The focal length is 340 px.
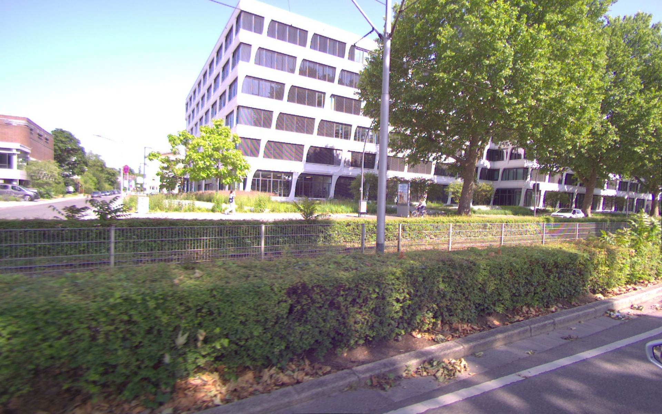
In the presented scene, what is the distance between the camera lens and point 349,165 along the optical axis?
1875 inches

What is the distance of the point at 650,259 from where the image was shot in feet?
24.5

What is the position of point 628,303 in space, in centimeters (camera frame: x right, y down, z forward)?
(515, 158, 593)

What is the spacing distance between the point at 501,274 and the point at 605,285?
3.30 meters

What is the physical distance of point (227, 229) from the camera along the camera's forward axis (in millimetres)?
9595

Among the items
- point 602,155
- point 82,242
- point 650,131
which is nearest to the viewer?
point 82,242

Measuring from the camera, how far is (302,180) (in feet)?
146

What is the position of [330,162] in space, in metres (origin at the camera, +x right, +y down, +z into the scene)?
(-0.39, -6.18, 46.32)

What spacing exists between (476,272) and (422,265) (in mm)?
864

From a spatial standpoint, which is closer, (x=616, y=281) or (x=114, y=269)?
(x=114, y=269)

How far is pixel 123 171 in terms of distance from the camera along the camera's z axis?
21.6 metres

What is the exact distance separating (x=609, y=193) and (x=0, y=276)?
8212cm

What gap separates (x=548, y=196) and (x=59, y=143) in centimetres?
10047

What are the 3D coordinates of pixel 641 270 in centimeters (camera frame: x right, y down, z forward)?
(630, 120, 694)

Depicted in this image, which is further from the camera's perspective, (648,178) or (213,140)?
(648,178)

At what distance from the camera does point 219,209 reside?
80.7ft

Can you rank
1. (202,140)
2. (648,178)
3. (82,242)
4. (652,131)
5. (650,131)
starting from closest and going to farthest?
(82,242) < (202,140) < (652,131) < (650,131) < (648,178)

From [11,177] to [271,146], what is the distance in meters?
35.8

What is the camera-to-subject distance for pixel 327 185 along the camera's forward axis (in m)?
46.5

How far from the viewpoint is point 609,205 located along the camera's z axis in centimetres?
6670

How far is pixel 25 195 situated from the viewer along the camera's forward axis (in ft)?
129

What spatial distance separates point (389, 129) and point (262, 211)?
62.1 feet

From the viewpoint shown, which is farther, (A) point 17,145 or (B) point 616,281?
(A) point 17,145
